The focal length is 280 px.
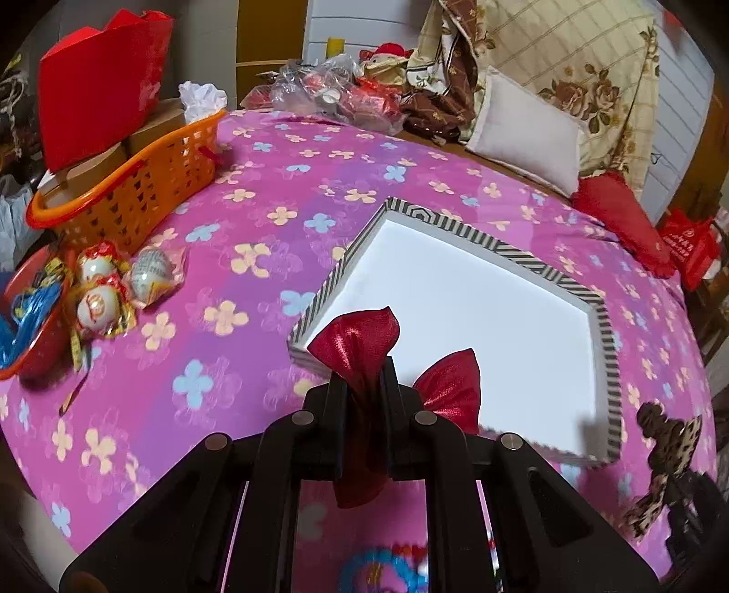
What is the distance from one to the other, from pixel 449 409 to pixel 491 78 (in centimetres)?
104.2

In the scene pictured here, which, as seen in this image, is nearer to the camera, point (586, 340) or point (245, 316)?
point (245, 316)

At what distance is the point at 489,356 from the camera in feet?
0.807

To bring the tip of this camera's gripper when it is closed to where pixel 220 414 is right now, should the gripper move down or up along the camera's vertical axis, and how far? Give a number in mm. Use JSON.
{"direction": "down", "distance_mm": 55}

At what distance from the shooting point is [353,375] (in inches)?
4.10

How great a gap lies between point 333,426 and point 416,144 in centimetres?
65.7

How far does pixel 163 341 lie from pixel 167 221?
0.198 meters

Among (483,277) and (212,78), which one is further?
(212,78)

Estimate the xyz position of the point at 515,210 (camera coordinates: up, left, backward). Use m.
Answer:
(0.159, -0.281, -0.435)

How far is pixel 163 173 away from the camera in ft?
0.901

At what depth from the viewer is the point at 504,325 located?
0.890 ft

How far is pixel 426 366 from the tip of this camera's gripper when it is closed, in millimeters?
119

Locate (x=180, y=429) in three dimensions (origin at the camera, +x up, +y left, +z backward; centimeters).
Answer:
(-10.2, 14.1, -16.9)

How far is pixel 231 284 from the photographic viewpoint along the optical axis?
0.261 meters

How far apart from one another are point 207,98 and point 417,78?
2.180 feet

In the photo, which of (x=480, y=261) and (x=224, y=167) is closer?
(x=480, y=261)

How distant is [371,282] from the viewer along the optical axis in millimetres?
282

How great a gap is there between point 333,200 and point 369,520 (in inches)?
14.50

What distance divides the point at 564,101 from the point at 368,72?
706mm

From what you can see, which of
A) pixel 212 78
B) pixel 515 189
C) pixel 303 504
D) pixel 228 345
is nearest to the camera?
pixel 303 504

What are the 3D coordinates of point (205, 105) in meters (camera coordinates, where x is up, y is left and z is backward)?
(0.275, 0.221, -0.284)

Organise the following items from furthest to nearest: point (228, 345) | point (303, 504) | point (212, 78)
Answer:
point (212, 78) > point (228, 345) > point (303, 504)

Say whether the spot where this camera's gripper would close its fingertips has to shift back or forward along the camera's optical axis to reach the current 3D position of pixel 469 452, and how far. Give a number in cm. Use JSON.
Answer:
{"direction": "back", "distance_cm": 7.2}

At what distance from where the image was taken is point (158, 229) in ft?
0.994

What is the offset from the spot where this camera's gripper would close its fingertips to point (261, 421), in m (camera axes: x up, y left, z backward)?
(-0.058, 0.074, -0.057)

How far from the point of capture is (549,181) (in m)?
0.666

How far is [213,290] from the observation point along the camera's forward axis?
25.4cm
